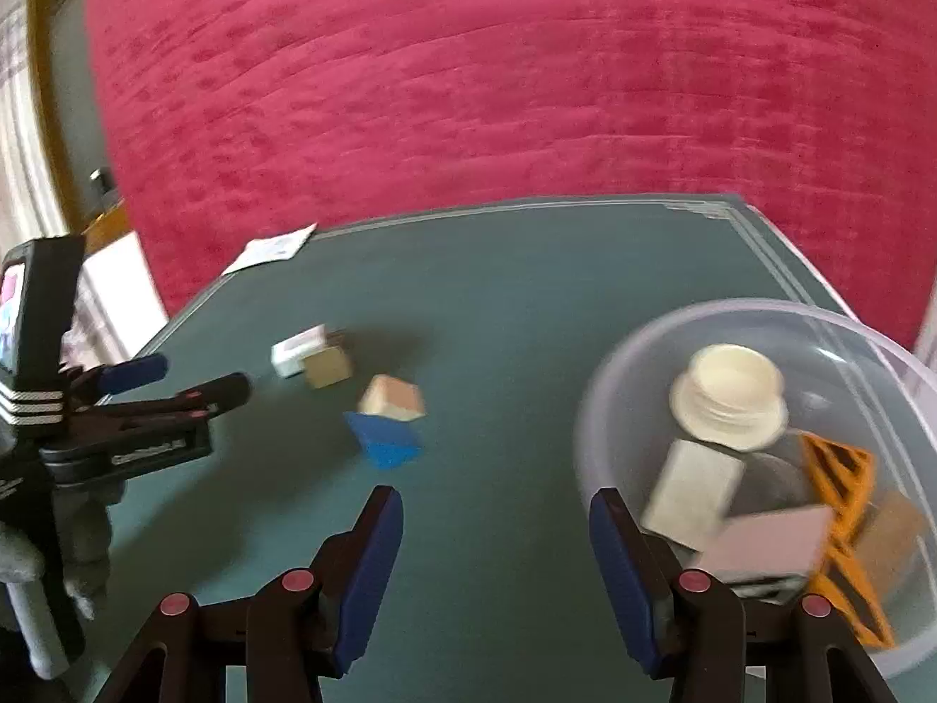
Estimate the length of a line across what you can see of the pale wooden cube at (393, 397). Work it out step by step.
Physical size ~ 3.6 cm
Edges: (365, 392), (423, 403)
Apparent size = sqrt((423 - 365)**2 + (403 - 392)**2) = 59 px
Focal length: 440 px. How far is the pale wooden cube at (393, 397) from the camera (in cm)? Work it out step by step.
Distance = focal length * physical size / apparent size = 440 * 3.6 / 59 = 26.8 cm
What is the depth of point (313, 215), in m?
0.649
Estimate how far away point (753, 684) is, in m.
0.111
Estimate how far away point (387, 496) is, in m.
0.108
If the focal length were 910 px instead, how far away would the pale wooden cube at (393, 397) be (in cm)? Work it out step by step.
Distance = focal length * physical size / apparent size = 910 * 3.6 / 59 = 55.5 cm
